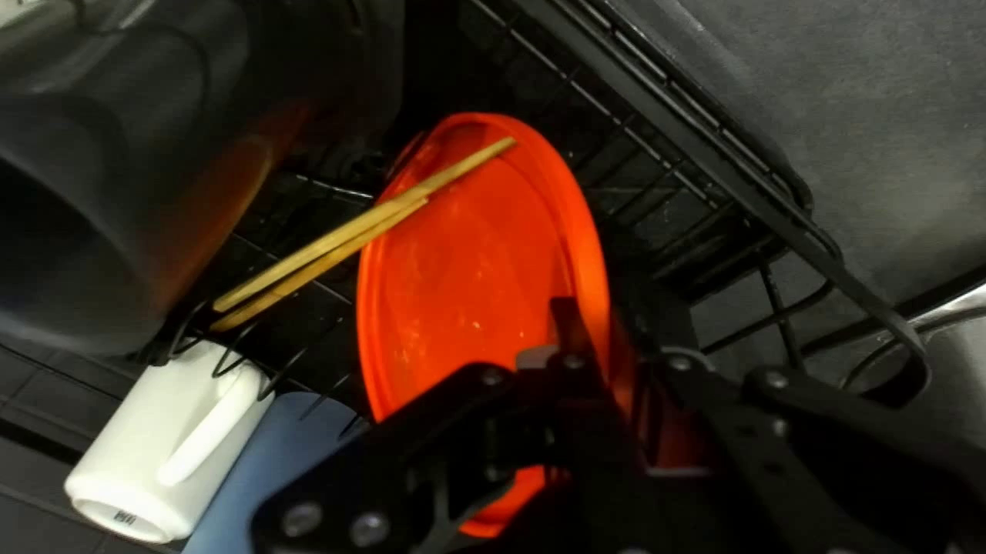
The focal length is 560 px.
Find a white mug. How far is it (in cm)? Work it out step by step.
Position in the image: (166, 446)
Edges: (117, 408), (225, 475)
Span in pixels = √((225 − 117)² + (475 − 408)²) = 127 px
Actual span ≈ 6.9 cm
Distance from the camera = focal length × actual span ÷ span in pixels = 560 × 6.9 ÷ 127 = 30.4 cm
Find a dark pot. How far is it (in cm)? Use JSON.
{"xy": [93, 223], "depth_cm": 9.6}
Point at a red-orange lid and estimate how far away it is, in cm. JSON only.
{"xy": [470, 261], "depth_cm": 22.7}
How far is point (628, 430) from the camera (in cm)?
9.6
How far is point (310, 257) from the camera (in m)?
0.260
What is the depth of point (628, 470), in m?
0.086
